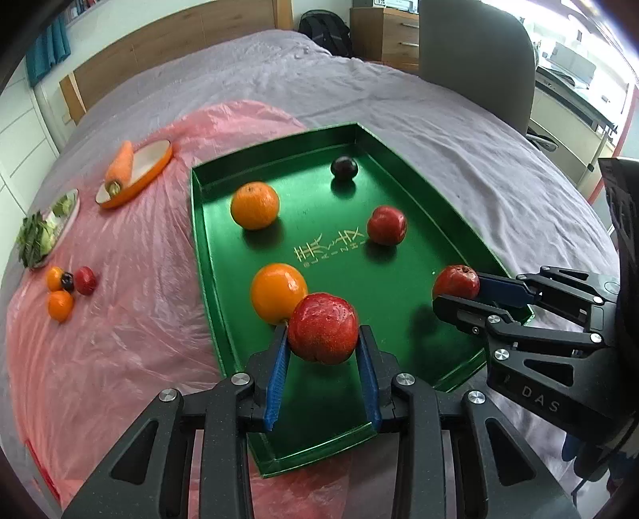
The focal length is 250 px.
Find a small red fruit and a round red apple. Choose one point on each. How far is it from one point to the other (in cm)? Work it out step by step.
Small red fruit: pixel (458, 280), depth ≈ 14.0 cm
Round red apple: pixel (322, 325), depth ≈ 10.0 cm
Offset in the image plane ≈ 8.9 cm
Depth offset = 14.0 − 10.0 = 4.0 cm
Total distance = √(offset in the image plane² + depth offset²) = √(8.9² + 4.0²) = 9.8 cm
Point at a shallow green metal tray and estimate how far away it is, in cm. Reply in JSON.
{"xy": [318, 235], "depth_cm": 21.7}
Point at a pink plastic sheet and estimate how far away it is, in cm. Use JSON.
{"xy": [158, 319], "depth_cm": 17.2}
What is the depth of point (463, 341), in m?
0.162
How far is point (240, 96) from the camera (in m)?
0.463
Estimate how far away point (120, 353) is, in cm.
15.6
